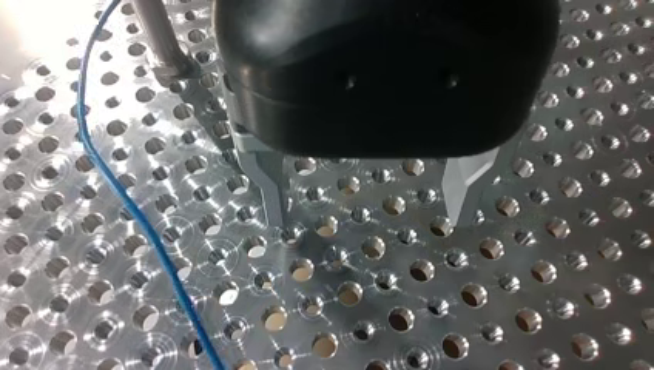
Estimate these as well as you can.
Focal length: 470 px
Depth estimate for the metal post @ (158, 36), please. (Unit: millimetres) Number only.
196
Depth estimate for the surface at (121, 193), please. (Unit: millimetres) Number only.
189
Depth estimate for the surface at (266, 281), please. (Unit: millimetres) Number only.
179
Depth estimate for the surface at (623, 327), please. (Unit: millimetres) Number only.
166
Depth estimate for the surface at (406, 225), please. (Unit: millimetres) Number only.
183
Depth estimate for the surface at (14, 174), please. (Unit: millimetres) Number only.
193
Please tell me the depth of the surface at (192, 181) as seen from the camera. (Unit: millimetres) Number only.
192
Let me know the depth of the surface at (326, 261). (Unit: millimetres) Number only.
177
